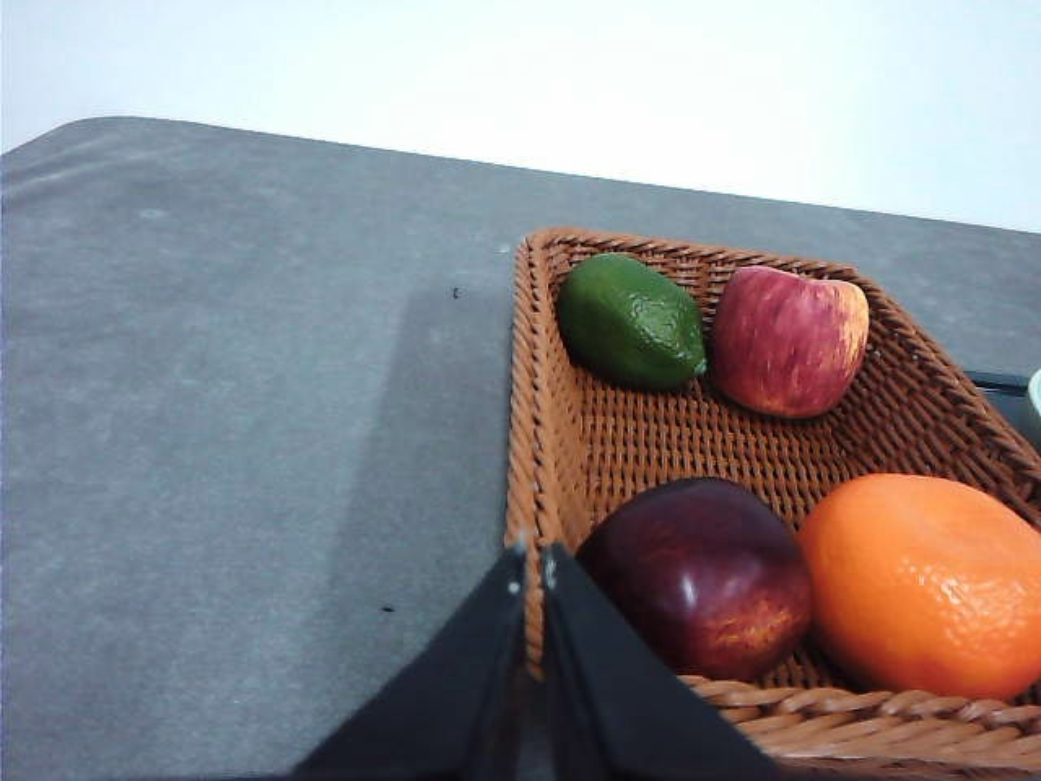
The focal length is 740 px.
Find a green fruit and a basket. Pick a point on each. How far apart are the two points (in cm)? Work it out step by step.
Green fruit: pixel (630, 324), depth ≈ 34.9 cm
Basket: pixel (591, 443), depth ≈ 33.7 cm
Offset across the image ≈ 5.9 cm
Depth offset = 34.9 - 33.7 = 1.2 cm
Straight-line distance = sqrt(offset across the image^2 + depth offset^2) = sqrt(5.9^2 + 1.2^2) = 6.0 cm
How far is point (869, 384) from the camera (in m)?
0.36
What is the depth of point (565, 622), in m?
0.10
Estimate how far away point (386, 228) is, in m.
0.54
